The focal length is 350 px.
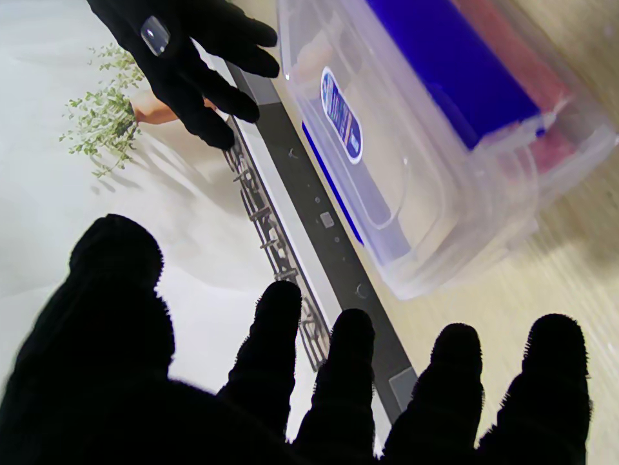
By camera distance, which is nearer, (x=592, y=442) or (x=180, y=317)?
(x=592, y=442)

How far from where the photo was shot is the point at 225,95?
0.261 metres

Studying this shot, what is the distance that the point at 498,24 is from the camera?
0.525ft

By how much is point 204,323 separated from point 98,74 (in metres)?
0.594

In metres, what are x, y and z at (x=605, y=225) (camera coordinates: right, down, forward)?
(0.126, -0.003, 0.152)

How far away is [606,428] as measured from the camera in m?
0.190

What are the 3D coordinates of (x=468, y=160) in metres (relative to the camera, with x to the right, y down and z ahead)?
(0.055, -0.025, 0.124)

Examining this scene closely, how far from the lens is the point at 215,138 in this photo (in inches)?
10.29

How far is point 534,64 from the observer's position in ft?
0.493

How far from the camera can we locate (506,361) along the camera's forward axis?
9.72 inches

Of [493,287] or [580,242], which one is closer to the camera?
[580,242]

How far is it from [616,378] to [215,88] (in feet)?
0.964

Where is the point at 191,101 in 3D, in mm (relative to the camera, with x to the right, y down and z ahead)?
(-85, -95, 252)

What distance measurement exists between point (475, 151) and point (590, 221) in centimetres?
8.0

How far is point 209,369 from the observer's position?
47.9cm

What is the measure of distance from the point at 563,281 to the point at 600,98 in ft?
0.293

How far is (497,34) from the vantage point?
0.159 meters

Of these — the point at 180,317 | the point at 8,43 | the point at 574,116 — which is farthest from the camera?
the point at 8,43

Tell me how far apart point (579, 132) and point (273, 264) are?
45.7 centimetres

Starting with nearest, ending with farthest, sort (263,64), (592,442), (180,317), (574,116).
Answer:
(574,116) → (592,442) → (263,64) → (180,317)

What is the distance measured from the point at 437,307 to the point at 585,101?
7.99 inches

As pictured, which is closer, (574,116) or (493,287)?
(574,116)

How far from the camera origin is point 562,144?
14.4cm
